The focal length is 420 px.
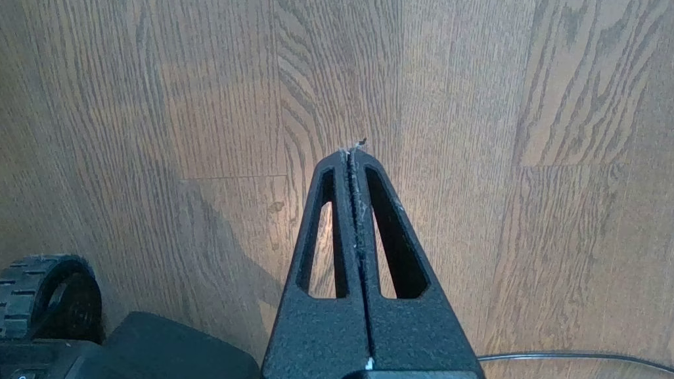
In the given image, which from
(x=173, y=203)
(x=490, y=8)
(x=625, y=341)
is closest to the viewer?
(x=490, y=8)

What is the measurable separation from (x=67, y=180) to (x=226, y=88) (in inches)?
8.81

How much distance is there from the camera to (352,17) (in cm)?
40.1

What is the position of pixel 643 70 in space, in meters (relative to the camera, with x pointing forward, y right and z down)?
(0.431, 0.306, -0.119)

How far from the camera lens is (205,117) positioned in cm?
44.1

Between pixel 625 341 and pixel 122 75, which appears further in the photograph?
pixel 625 341

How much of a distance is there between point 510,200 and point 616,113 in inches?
5.40

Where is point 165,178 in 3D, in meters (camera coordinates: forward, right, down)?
(0.471, -0.197, -0.012)

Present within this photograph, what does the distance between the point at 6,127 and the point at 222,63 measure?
10.10 inches

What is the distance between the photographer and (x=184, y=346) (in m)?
0.51

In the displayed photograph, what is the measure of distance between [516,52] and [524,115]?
0.07m

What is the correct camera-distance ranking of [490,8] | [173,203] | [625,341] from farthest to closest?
[625,341], [173,203], [490,8]

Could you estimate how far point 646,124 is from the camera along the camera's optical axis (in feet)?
1.50

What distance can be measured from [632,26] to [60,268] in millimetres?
647

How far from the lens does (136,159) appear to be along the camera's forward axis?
18.12 inches

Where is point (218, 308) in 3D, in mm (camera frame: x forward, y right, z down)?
(549, -157, 157)

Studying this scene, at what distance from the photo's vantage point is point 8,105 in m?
0.43

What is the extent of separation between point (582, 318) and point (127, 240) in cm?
59.4

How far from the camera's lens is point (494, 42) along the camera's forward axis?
412 mm

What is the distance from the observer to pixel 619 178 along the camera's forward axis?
0.48 metres

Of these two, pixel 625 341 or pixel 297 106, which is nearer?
pixel 297 106

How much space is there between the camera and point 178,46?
41.0cm
